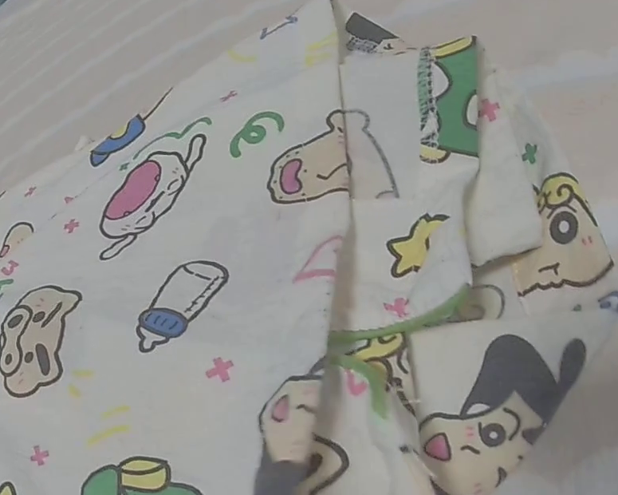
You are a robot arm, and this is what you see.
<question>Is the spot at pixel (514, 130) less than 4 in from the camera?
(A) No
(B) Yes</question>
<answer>A</answer>
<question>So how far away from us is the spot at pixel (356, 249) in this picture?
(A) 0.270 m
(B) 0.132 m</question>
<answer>B</answer>
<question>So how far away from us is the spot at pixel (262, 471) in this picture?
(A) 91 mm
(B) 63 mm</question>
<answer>A</answer>
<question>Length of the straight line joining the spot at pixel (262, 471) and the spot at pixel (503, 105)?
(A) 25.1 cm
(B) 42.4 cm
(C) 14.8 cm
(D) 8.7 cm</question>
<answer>C</answer>
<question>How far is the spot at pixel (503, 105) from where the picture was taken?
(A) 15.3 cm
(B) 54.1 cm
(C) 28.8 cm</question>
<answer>A</answer>
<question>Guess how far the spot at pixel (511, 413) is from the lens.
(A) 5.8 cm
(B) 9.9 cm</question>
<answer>B</answer>
